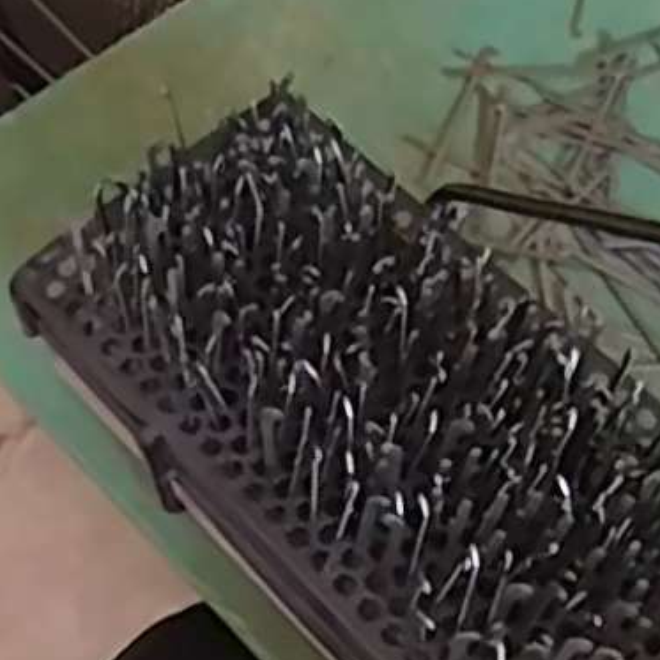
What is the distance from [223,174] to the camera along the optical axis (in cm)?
42.9

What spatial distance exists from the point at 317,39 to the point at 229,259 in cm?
26.4

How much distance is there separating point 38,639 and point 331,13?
707 mm

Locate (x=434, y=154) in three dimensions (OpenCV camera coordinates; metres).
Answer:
(0.056, -0.093, 0.588)

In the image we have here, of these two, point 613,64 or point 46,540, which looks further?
point 46,540

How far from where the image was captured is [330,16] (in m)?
0.64

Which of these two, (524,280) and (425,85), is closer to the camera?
(524,280)

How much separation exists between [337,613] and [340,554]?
2.2 centimetres

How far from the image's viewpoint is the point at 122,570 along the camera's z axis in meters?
1.10

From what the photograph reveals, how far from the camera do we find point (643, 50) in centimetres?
62.0

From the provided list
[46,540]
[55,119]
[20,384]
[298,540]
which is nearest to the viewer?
[298,540]

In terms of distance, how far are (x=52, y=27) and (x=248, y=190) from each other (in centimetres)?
69.8

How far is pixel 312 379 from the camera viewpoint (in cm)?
39.1

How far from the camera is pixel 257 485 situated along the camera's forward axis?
409mm

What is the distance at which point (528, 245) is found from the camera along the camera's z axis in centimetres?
55.2

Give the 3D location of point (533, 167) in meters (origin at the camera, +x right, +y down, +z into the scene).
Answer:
(0.107, -0.086, 0.580)

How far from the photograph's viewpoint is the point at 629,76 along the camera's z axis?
0.61 m

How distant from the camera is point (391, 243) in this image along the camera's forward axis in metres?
0.43

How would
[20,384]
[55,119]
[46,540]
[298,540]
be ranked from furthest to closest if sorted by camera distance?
1. [46,540]
2. [55,119]
3. [20,384]
4. [298,540]

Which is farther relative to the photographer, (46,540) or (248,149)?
(46,540)

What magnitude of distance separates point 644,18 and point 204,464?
15.54 inches

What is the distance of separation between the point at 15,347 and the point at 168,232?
0.16 meters

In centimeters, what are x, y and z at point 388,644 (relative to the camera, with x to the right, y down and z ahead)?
(2.0, 10.6, 38.0)
